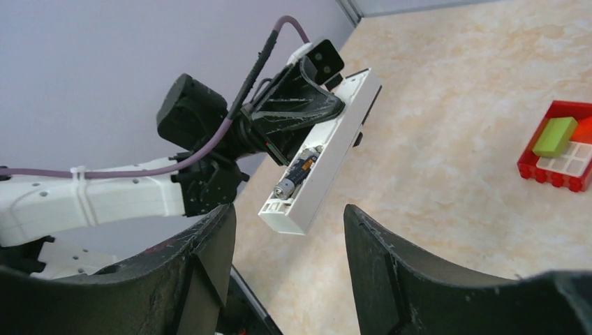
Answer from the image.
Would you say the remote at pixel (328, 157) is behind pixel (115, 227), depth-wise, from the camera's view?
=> No.
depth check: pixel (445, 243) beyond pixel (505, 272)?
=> Yes.
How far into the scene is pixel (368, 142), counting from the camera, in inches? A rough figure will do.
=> About 23 inches.
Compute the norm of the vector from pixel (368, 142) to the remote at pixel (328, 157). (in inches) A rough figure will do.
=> About 16 inches.
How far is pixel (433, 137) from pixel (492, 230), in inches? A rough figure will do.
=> About 7 inches.
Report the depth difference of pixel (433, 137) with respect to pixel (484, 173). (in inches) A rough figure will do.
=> About 3 inches.
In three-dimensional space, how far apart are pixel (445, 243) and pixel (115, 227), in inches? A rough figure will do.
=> About 27 inches.
